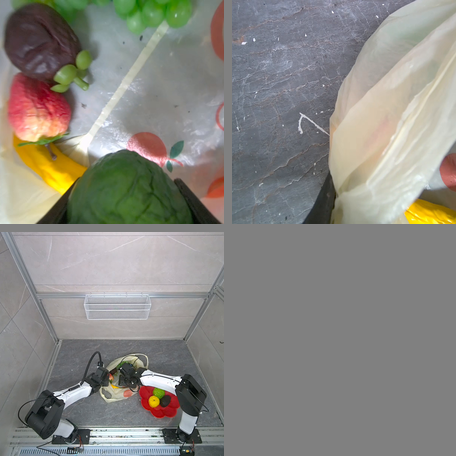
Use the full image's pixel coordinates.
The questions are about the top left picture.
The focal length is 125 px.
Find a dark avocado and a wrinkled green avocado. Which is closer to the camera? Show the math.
Dark avocado: pixel (40, 40), depth ≈ 9.8 cm
Wrinkled green avocado: pixel (129, 198), depth ≈ 5.9 cm
Compare the depths: 5.9 < 9.8
Closer to the camera: wrinkled green avocado
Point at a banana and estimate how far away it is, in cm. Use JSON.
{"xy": [50, 166], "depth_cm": 13.1}
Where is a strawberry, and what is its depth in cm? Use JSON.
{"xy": [38, 108], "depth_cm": 11.3}
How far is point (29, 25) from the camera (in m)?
0.095
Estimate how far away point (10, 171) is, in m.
0.111
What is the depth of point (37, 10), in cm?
9.6
